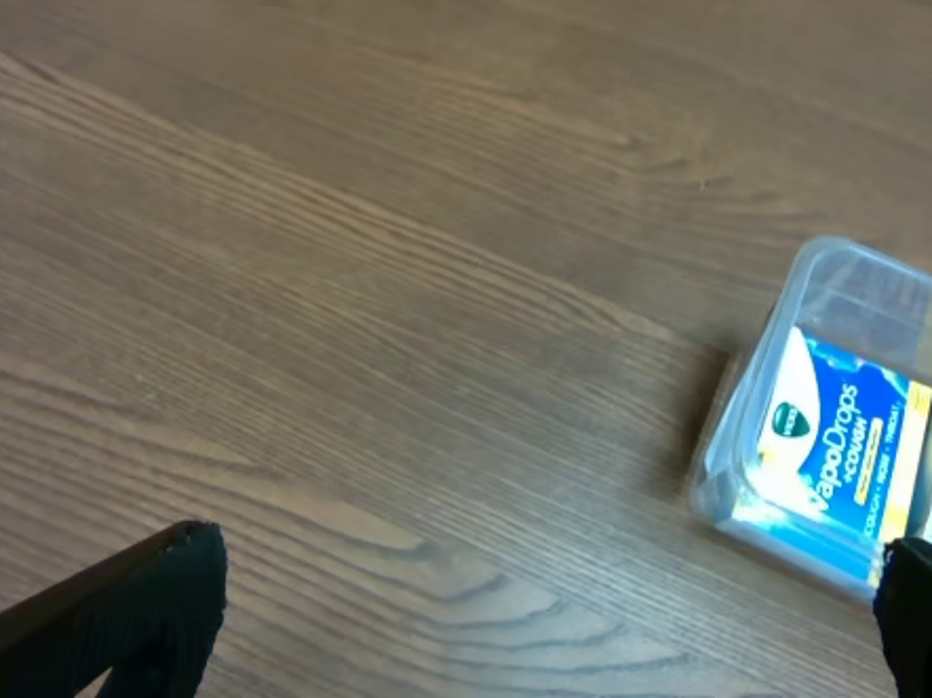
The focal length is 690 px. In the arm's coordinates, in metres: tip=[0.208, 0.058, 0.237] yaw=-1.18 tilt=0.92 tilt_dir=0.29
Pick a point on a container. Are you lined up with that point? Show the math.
Container: at (922, 416)
Where the gripper would land, going straight down: (474, 626)
Gap right in the picture ≈ 0.226 m
Gap up in the picture ≈ 0.102 m
Picture right, in the arm's axes = (cos(yaw), sin(yaw)) = (cos(-1.18), sin(-1.18)) = (0.381, -0.925)
Picture up, in the arm's axes = (-sin(yaw), cos(yaw)) = (0.925, 0.381)
Move = gap right * picture right + gap up * picture up = 0.226 * (0.381, -0.925) + 0.102 * (0.925, 0.381) = (0.180, -0.170) m
Goal = tip + move = (0.208, 0.058) + (0.180, -0.170) = (0.388, -0.112) m
Distance to move = sqrt(0.180^2 + (-0.170)^2) = 0.248 m
Lined up (within 0.02 m)? 0.248 >= 0.02, so no
